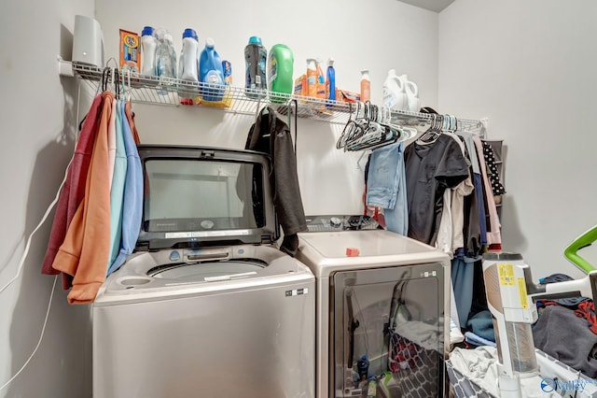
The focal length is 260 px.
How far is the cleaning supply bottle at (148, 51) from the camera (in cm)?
124.5
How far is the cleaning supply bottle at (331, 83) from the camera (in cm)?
160.9
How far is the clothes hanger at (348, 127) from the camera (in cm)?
163.0
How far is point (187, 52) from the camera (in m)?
1.253
